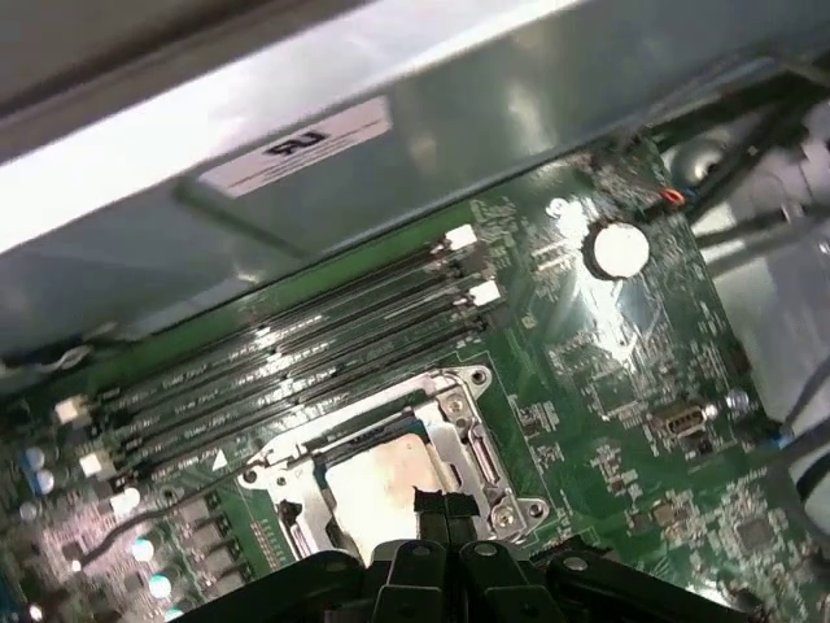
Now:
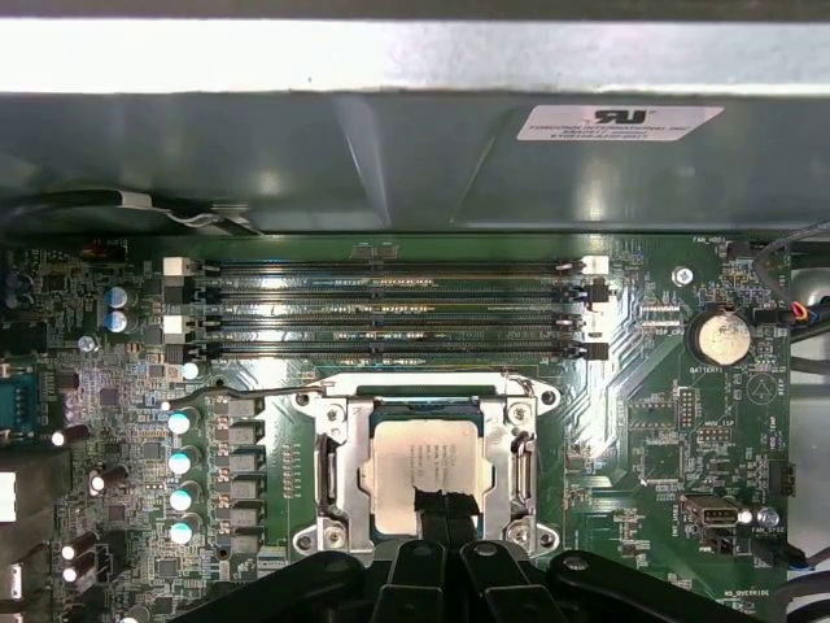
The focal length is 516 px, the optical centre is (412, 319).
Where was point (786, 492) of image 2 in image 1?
[744, 369]
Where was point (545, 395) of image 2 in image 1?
[475, 376]
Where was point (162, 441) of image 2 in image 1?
[139, 570]
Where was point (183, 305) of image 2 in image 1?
[99, 440]
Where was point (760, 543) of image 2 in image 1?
[739, 427]
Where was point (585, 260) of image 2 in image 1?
[449, 236]
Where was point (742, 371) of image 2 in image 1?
[655, 272]
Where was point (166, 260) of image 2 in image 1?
[58, 407]
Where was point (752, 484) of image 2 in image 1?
[710, 374]
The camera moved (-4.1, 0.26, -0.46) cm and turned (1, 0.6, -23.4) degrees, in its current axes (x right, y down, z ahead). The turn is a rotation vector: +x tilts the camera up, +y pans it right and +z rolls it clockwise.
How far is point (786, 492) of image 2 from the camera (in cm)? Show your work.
Same point in image 1: (744, 369)
Lens distortion: small
With the camera's turn undone = (744, 369) rotated by (-1, -0.6, 23.4) degrees = (689, 504)
Shift in x = 689 - 786 = -97 px
Pixels from centre = 689 - 412 = 277 px
Depth = (focal length * move right - pixels from centre * move ahead) / shift = (516 * (-4.1) - 277 * (-0.46)) / (-97) = (-2115.6 - (-127.42)) / (-97) = -1988.18 / (-97) = 20.5 cm
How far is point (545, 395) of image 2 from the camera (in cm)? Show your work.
Same point in image 1: (475, 376)
Lens distortion: small
With the camera's turn undone = (475, 376) rotated by (-1, -0.6, 23.4) degrees = (440, 404)
Shift in x = 440 - 545 = -105 px
Pixels from centre = 440 - 412 = 28 px
Depth = (focal length * move right - pixels from centre * move ahead) / shift = (516 * (-4.1) - 28 * (-0.46)) / (-105) = (-2115.6 - (-12.88)) / (-105) = -2102.72 / (-105) = 20.0 cm
